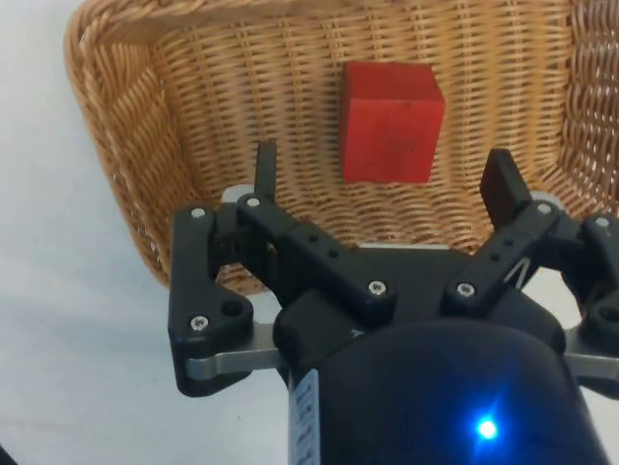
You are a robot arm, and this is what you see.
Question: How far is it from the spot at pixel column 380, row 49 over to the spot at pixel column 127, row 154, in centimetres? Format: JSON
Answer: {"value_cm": 15.3}

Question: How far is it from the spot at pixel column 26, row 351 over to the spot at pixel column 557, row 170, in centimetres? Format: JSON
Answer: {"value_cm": 44.2}

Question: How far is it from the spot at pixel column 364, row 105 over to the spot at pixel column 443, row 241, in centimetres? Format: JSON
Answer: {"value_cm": 11.9}

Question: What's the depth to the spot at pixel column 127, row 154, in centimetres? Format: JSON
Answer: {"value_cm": 33.0}

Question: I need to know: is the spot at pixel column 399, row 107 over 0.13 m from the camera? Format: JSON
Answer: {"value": true}

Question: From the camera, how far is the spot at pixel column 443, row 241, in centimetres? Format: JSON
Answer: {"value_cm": 38.5}

